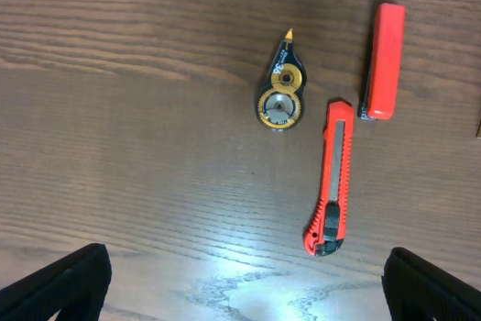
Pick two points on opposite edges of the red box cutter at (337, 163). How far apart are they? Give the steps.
Real span ≈ 14.6 cm
Edge pixels: (320, 255), (349, 105)
Span in the image = sqrt((349 - 320)^2 + (255 - 105)^2) = 153 px
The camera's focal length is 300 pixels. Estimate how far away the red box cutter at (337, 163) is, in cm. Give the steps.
Depth = focal length * real span / span in the image = 300 * 14.6 / 153 = 28.6 cm
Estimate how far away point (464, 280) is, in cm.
28.3
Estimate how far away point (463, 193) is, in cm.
28.2
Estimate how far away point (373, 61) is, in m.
0.256
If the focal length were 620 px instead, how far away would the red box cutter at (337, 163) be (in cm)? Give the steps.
Depth = focal length * real span / span in the image = 620 * 14.6 / 153 = 59.2 cm
